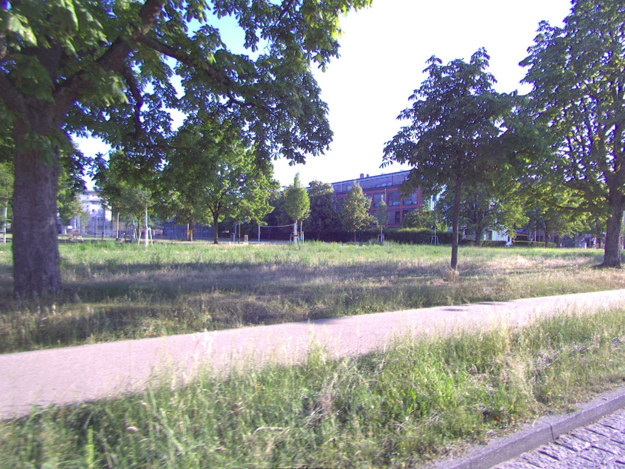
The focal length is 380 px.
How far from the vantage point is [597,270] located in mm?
13661

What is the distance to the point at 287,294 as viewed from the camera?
7018 millimetres

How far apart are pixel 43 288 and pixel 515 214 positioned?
5090cm

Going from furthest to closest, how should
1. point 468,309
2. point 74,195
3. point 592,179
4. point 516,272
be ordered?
1. point 74,195
2. point 592,179
3. point 516,272
4. point 468,309

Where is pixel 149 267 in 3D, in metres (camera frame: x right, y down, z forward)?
(-4.44, 0.88, 10.37)

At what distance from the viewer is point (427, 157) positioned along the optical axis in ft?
34.5

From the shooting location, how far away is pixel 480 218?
4701 centimetres

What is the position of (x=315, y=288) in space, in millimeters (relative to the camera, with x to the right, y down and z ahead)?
(64, 996, 7409)

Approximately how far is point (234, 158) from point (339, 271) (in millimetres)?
22053

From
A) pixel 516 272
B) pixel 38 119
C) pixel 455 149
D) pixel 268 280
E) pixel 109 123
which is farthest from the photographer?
pixel 516 272

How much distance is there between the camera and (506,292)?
9.09m

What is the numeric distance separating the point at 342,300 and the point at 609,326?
4.08 m

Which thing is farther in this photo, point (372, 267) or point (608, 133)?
point (608, 133)

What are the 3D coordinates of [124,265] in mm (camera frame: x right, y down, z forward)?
(-5140, 815, 10376)

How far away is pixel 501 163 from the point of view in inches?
370

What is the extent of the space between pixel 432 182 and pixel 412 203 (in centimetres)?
5678

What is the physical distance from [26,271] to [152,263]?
5.46 meters

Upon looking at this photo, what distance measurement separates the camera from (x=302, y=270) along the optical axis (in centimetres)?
1123

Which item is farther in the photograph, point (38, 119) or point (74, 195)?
point (74, 195)

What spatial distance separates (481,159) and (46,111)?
10.2 meters

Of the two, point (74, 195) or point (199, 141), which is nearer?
point (199, 141)

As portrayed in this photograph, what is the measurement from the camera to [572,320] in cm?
578

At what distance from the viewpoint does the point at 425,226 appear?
55199 millimetres
